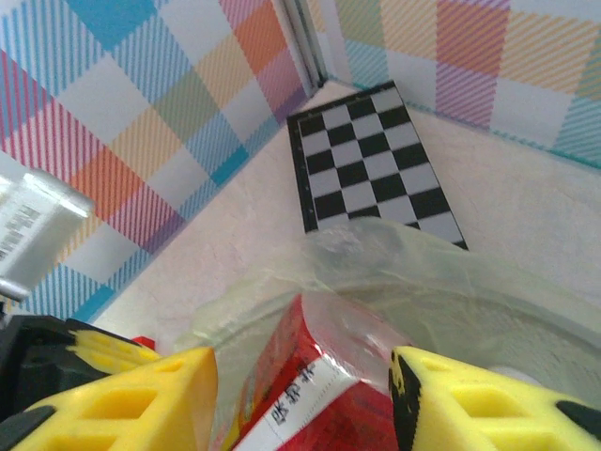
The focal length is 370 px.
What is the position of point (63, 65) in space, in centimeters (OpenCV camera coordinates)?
(-27.9, -19.4, 43.8)

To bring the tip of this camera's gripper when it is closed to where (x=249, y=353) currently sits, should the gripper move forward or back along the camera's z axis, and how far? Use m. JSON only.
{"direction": "forward", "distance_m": 0.084}

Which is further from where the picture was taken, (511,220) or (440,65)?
(440,65)

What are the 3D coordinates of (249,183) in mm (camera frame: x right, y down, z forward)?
(-78, -72, 619)

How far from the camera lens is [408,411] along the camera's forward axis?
78mm

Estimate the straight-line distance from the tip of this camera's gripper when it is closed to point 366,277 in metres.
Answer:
0.086

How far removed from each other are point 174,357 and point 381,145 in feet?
1.578

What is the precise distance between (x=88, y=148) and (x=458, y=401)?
556 mm

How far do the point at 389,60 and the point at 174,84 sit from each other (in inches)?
13.11

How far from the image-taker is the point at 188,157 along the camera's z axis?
62.6 centimetres

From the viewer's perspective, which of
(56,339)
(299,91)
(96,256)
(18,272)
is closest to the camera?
(18,272)

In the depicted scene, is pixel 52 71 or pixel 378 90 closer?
pixel 52 71

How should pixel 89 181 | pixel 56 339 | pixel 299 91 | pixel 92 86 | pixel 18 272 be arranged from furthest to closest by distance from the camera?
pixel 299 91
pixel 89 181
pixel 92 86
pixel 56 339
pixel 18 272

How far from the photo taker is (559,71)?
0.411 m

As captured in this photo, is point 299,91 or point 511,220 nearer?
point 511,220

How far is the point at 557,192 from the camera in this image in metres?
0.448

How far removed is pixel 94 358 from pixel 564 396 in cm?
15.3

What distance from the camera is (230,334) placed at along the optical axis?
0.174 metres

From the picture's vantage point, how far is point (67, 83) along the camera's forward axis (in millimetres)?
450

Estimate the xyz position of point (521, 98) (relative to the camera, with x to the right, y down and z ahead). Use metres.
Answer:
(0.288, -0.164, 0.466)

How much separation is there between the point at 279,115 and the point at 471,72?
14.18 inches

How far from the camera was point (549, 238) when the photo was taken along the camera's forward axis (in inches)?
16.71

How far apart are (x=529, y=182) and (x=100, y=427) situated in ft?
1.742

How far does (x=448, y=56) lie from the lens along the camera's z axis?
0.498 metres

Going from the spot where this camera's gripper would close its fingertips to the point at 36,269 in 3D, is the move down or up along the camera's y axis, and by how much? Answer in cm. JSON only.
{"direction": "up", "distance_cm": 2.1}

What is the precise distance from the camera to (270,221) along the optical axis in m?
0.565

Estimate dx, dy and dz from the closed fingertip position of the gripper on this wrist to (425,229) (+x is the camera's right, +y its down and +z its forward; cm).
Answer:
(15.1, -3.2, 34.1)
